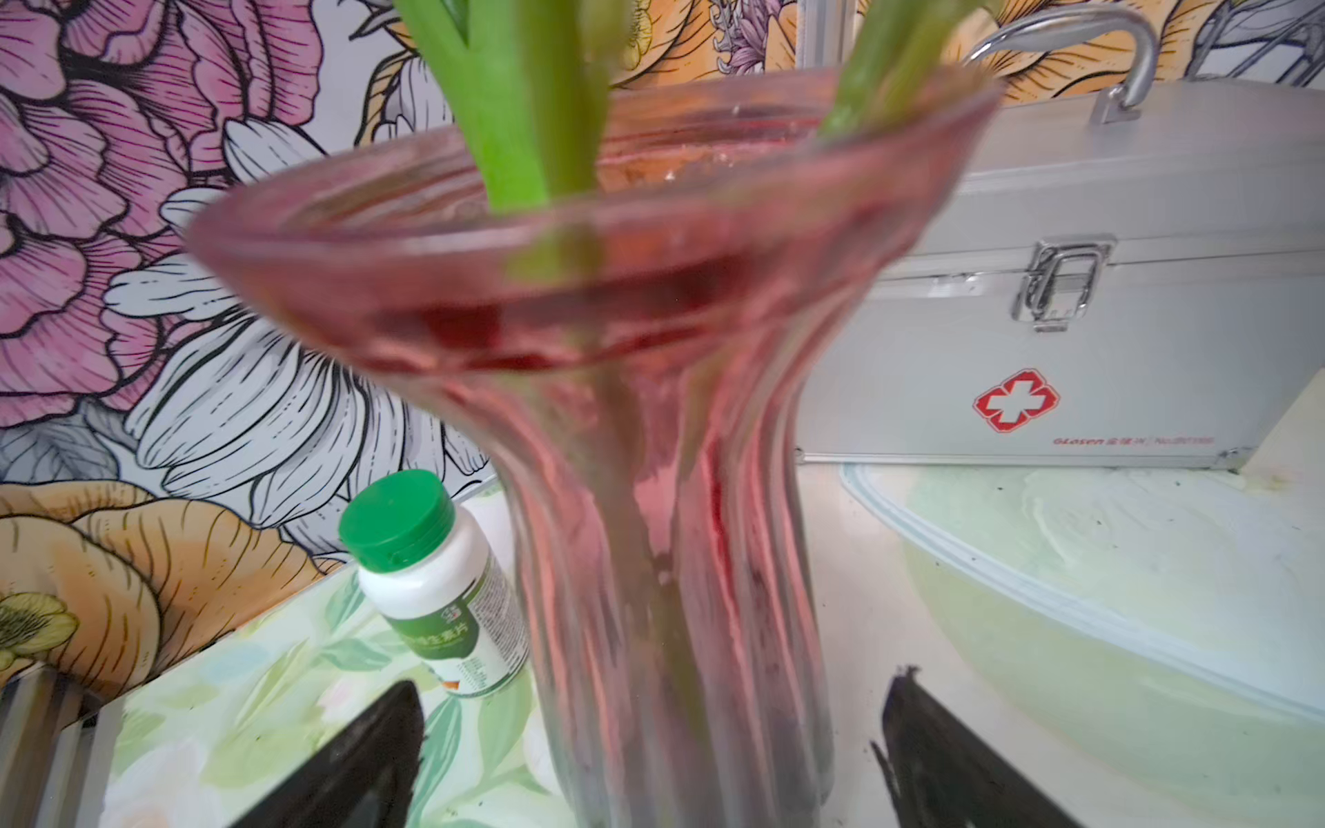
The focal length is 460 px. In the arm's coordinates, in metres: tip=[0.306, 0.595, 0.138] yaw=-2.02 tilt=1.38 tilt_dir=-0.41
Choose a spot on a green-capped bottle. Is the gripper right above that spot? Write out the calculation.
Green-capped bottle: pixel (431, 573)
Where the gripper would land: below the image
Gap right in the image ≈ -0.094 m
Gap up in the image ≈ 0.066 m
Image right, in the arm's axes = (cos(yaw), sin(yaw)) = (cos(-2.02), sin(-2.02)) = (-0.434, -0.901)
Image up, in the arm's axes = (-sin(yaw), cos(yaw)) = (0.901, -0.434)
Move = gap right × image right + gap up × image up = -0.094 × (-0.434, -0.901) + 0.066 × (0.901, -0.434) = (0.100, 0.056) m
New position = tip + move = (0.306, 0.595) + (0.100, 0.056) = (0.406, 0.651) m
Distance to move = √(0.100² + 0.056²) = 0.115 m
Lined up (within 0.02 m)? 0.115 ≥ 0.02, so no
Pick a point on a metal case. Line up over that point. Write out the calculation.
Metal case: pixel (1076, 323)
Where the gripper would land: below the image
Gap right in the image ≈ 0.202 m
Gap up in the image ≈ 0.166 m
Image right, in the arm's axes = (cos(yaw), sin(yaw)) = (cos(-2.02), sin(-2.02)) = (-0.434, -0.901)
Image up, in the arm's axes = (-sin(yaw), cos(yaw)) = (0.901, -0.434)
Move = gap right × image right + gap up × image up = 0.202 × (-0.434, -0.901) + 0.166 × (0.901, -0.434) = (0.062, -0.254) m
New position = tip + move = (0.306, 0.595) + (0.062, -0.254) = (0.368, 0.341) m
Distance to move = √(0.062² + (-0.254)²) = 0.261 m
Lined up before the move (within 0.02 m)? 0.261 ≥ 0.02, so no
